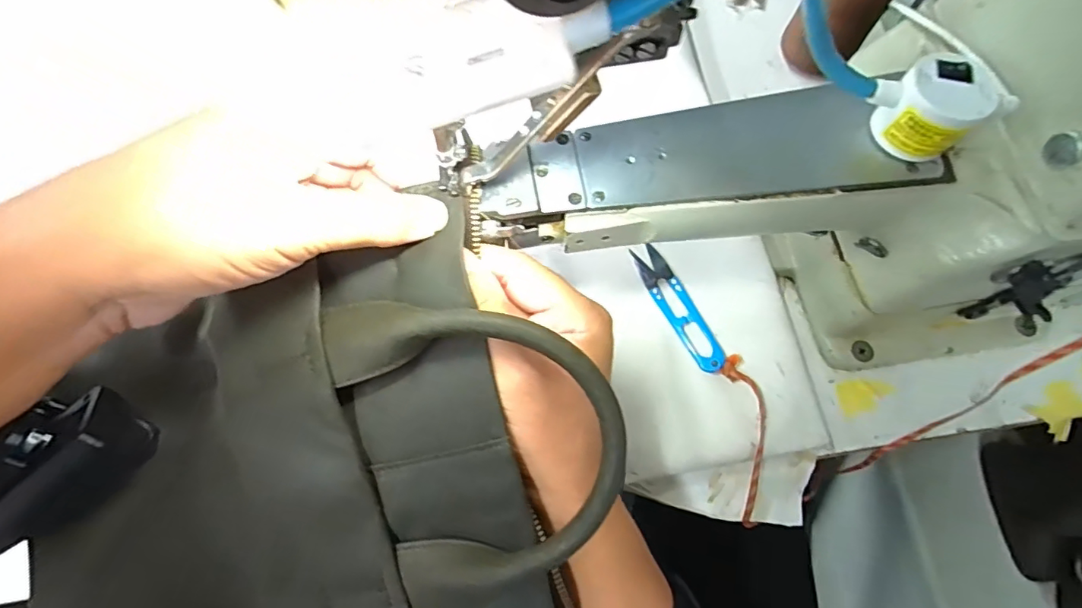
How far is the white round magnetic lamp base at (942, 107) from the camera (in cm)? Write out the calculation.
Edge pixels: (877, 144), (983, 67)
Actual span ≈ 5.9 cm
Apparent span = √((983 − 877)² + (144 − 67)²) = 131 px
Focal length ≈ 510 px
Distance from the camera = focal length × actual span / apparent span = 510 × 5.9 / 131 = 23.0 cm
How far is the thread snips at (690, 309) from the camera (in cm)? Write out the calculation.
Edge pixels: (632, 250), (715, 374)
Actual span ≈ 10.3 cm
Apparent span = √((715 − 632)² + (374 − 250)²) = 149 px
Distance from the camera = focal length × actual span / apparent span = 510 × 10.3 / 149 = 35.3 cm
